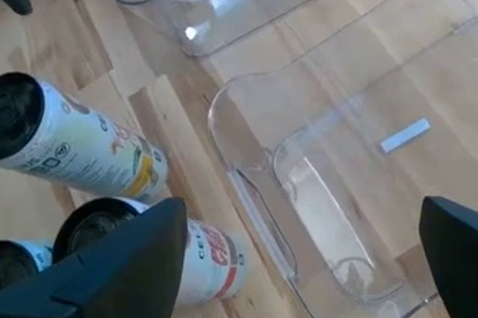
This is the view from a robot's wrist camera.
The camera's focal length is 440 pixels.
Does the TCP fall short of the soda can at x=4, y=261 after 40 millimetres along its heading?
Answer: yes
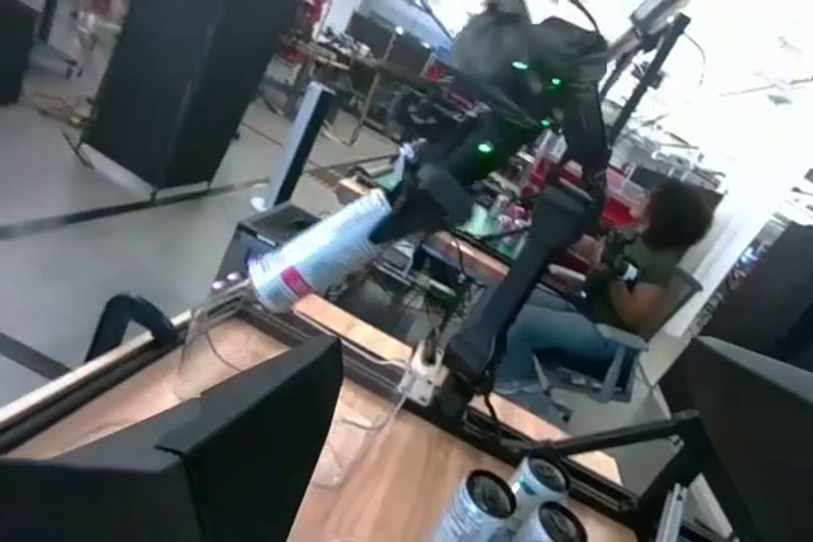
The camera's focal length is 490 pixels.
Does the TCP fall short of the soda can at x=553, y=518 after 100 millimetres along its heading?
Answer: yes
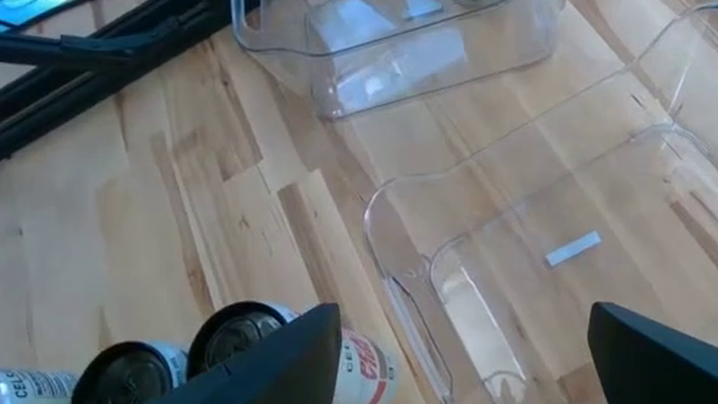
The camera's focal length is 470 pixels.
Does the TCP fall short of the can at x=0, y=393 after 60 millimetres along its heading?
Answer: yes
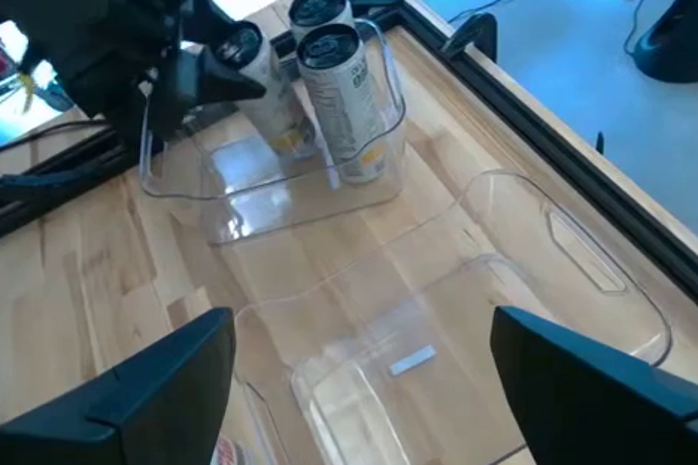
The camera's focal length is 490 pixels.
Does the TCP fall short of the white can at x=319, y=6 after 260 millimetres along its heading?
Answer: yes
